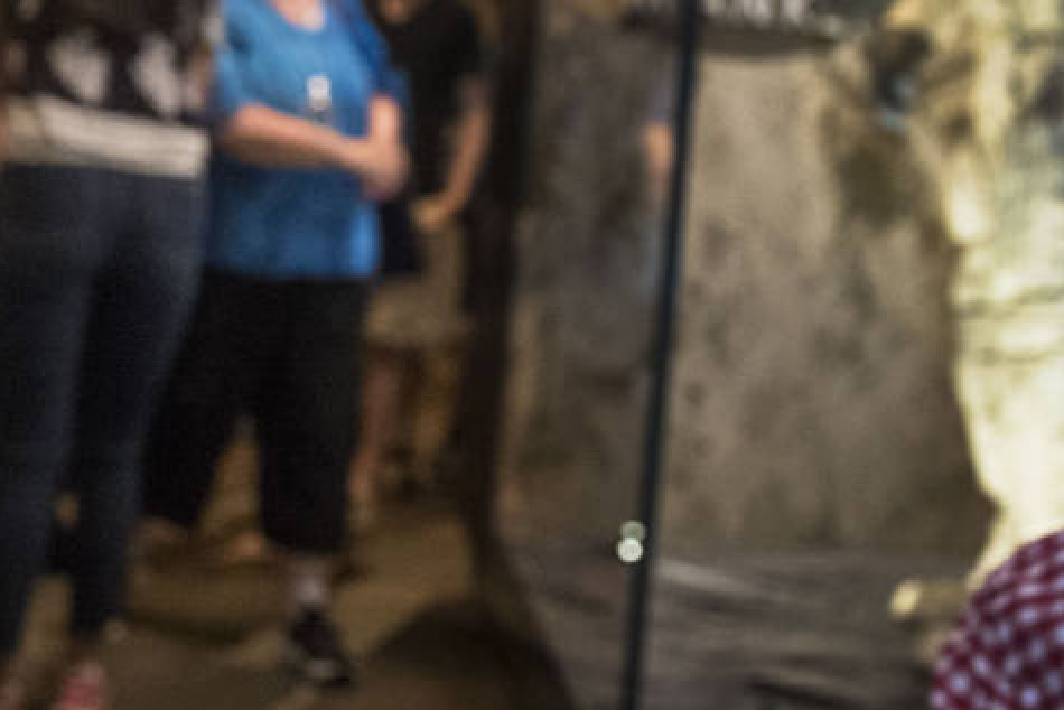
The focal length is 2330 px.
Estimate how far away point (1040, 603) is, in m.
2.255
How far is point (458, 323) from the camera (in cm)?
618.0
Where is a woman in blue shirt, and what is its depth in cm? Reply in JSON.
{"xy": [281, 234], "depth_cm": 452.0}
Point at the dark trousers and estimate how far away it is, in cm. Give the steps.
Location: (77, 368)
Endpoints: (10, 655), (104, 171)
Size in pixels = sqrt((104 - 10)^2 + (655 - 171)^2) = 493 px
Real size: about 81.7 cm
Depth = focal length * real size / size in pixels = 2330 * 81.7 / 493 = 386.1 cm
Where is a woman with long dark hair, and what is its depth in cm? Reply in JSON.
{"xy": [84, 207], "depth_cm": 382.7}
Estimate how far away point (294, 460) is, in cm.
457.8
